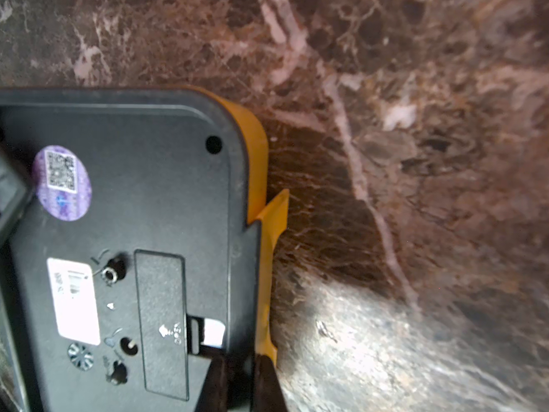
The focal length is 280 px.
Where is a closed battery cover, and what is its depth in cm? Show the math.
Pixel: (162, 325)
Edge pixels: (159, 252), (164, 395)
Apparent size = √((164 - 159)² + (395 - 252)²) = 143 px
True size ≈ 5.4 cm
Distance from the camera = focal length × true size / apparent size = 280 × 5.4 / 143 = 10.6 cm
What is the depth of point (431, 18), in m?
0.078
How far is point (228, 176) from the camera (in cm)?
7.7
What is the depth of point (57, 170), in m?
0.097
